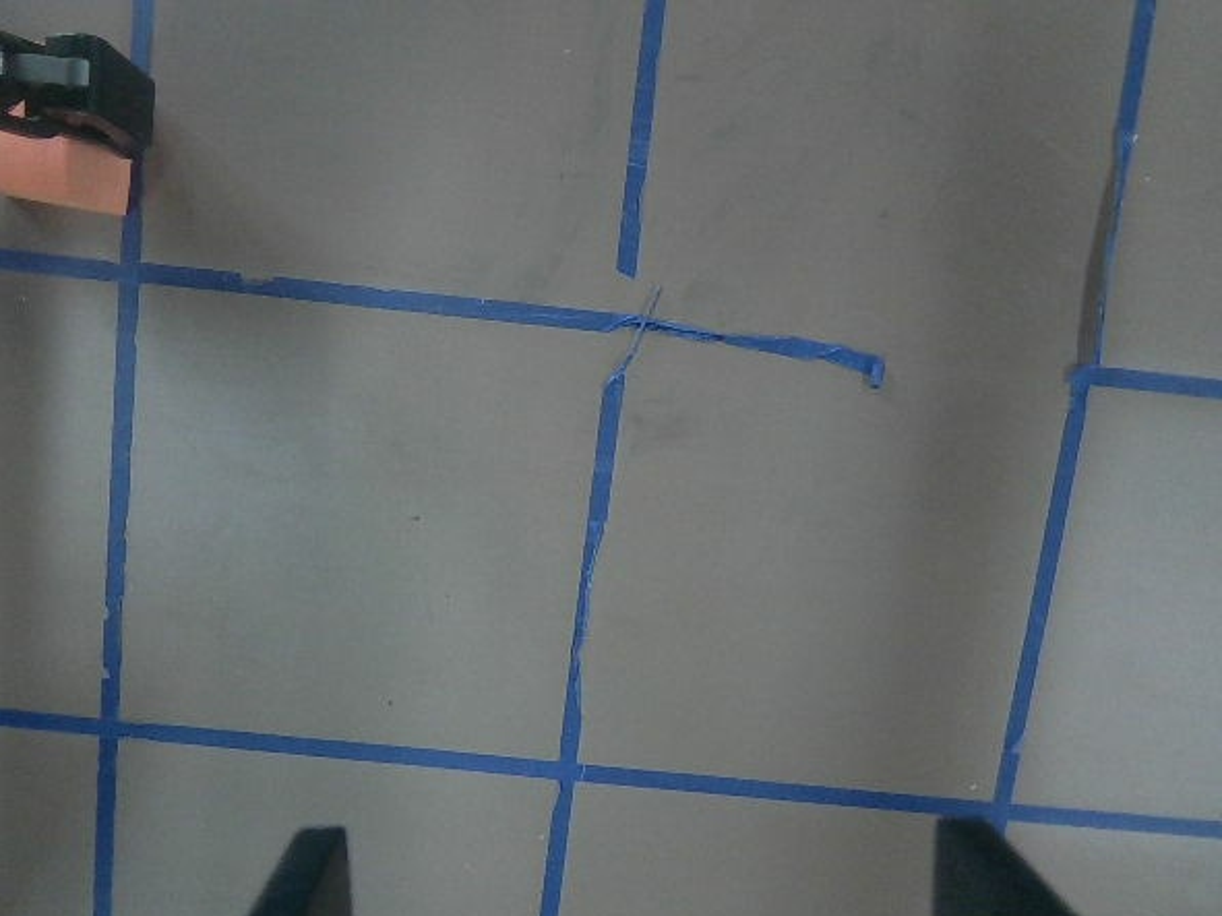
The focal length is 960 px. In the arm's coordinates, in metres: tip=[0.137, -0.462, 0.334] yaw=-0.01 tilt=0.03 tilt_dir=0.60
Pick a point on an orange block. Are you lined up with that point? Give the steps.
Orange block: pixel (48, 170)
Spot straight below the gripper: (578, 557)
Gap right in the image ≈ -0.223 m
Gap up in the image ≈ 0.183 m
Image right, in the arm's axes = (cos(yaw), sin(yaw)) = (cos(-0.01), sin(-0.01)) = (1.000, -0.010)
Image up, in the arm's axes = (-sin(yaw), cos(yaw)) = (0.010, 1.000)
Move = gap right · image right + gap up · image up = -0.223 · (1.000, -0.010) + 0.183 · (0.010, 1.000) = (-0.221, 0.185) m
New position = tip + move = (0.137, -0.462) + (-0.221, 0.185) = (-0.084, -0.277) m
Length of the move = √((-0.221)² + 0.185²) = 0.288 m
Lined up (within 0.02 m)? 0.288 ≥ 0.02, so no
